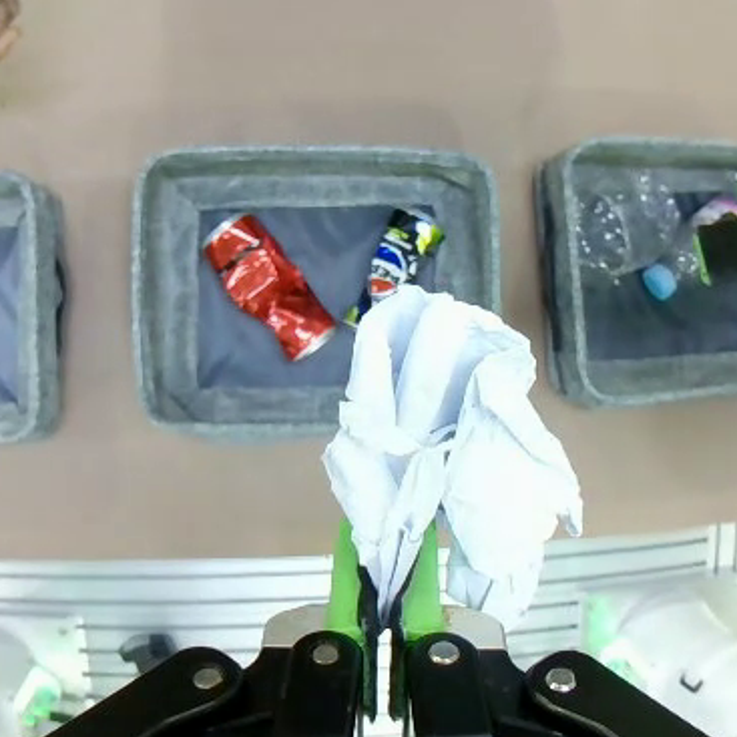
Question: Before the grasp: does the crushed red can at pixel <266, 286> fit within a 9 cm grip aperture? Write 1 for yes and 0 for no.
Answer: 1

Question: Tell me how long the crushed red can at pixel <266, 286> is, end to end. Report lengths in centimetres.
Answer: 12.8 cm.

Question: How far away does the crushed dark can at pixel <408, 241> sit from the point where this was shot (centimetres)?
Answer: 58.8 cm.

